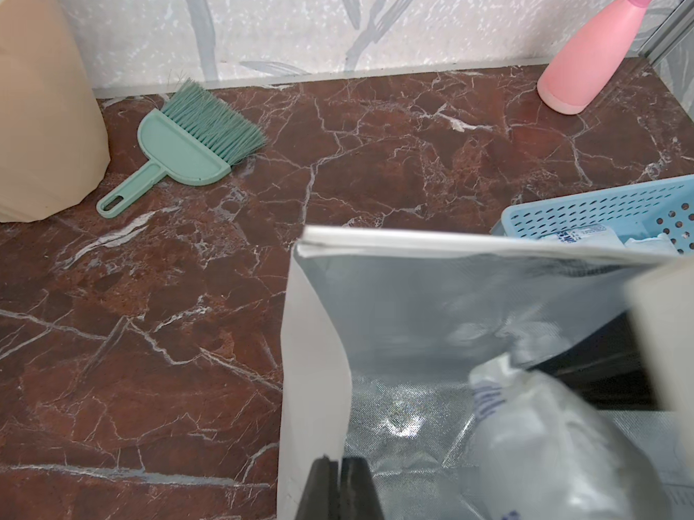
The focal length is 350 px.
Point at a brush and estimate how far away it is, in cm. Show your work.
Position in the image: (195, 137)
Edge pixels: (106, 217), (230, 107)
Apparent size = √((230 − 106)² + (217 − 107)²) = 166 px
Actual size ≈ 18.9 cm
Distance = focal length × actual size ÷ apparent size = 350 × 18.9 ÷ 166 = 39.8 cm
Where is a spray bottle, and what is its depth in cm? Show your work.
Position in the image: (578, 72)
Edge pixels: (589, 21), (626, 53)
Apparent size = √((626 − 589)² + (53 − 21)²) = 49 px
Actual size ≈ 6.5 cm
Distance = focal length × actual size ÷ apparent size = 350 × 6.5 ÷ 49 = 46.4 cm
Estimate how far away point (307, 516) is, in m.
0.072
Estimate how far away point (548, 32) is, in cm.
58.8
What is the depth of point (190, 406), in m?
0.318
